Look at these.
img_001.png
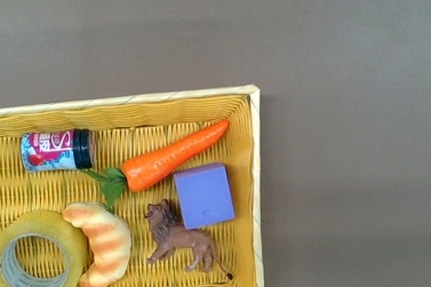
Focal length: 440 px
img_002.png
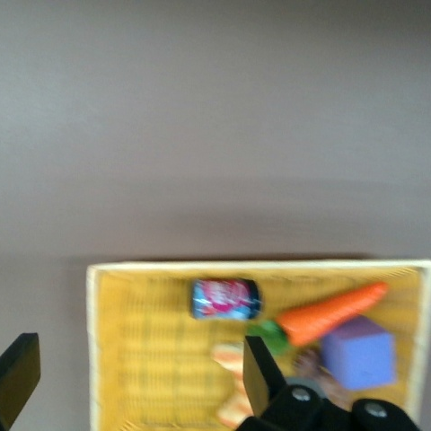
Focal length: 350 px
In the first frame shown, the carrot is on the left.
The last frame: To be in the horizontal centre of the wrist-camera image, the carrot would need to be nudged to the left.
